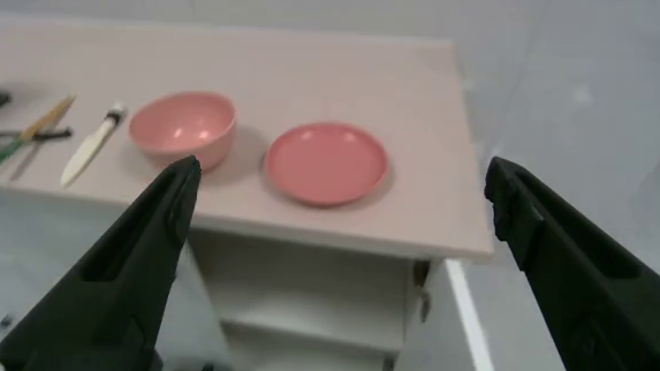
**For this image, determine the depth of point (245, 163). Answer in cm. A rough figure will do. Spell it out.**
Fifty-three centimetres

**Camera distance of point (430, 334)? Answer in cm. A rough figure will do. Spell it out.**
Fifty centimetres

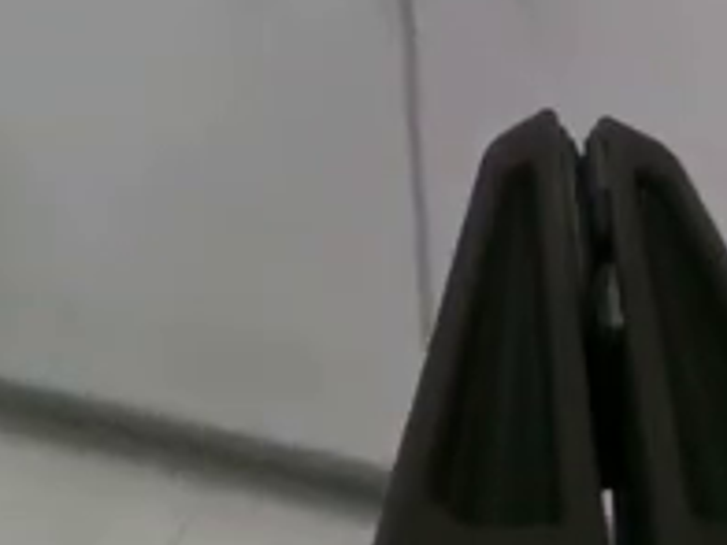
**For this image, determine the depth of point (706, 109). Answer in cm. A rough figure will do. Spell it out.**
Sixty centimetres

**Camera distance of point (194, 68)? Answer in cm. A rough figure will do. Spell it out.**
Seventy-two centimetres

